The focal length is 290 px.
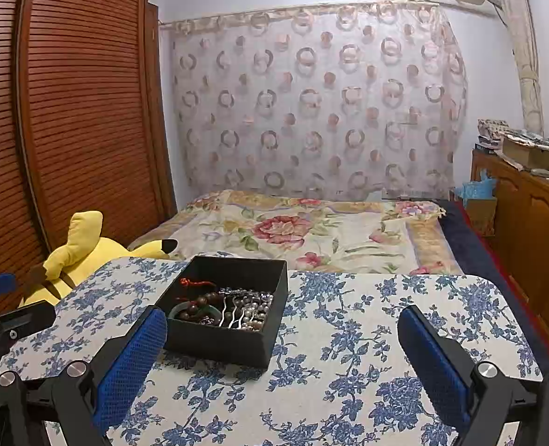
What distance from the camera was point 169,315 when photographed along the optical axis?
0.996 feet

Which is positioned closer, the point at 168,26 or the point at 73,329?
the point at 73,329

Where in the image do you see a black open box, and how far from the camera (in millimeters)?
[219, 339], 259 millimeters

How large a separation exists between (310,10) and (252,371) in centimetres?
227.0

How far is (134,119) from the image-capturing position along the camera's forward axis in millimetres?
1186

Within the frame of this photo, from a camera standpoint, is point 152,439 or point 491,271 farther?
point 491,271

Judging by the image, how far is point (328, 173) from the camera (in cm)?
215.7

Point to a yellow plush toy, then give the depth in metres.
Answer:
(98, 255), 0.677 metres

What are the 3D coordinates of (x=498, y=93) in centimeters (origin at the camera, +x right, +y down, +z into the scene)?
(172.3, -102.2, 155.1)

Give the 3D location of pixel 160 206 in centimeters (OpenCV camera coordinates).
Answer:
(-61.0, -9.0, 145.0)

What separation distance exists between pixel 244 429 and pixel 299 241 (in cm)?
94.0

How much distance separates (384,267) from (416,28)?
1.83 m

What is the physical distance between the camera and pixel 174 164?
7.572ft

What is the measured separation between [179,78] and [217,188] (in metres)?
1.01

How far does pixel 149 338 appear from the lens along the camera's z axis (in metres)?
0.09

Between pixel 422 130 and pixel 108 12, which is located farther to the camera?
pixel 422 130

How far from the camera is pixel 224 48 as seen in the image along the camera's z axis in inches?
76.12

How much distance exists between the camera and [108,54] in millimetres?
923

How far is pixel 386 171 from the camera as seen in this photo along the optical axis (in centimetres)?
204.1
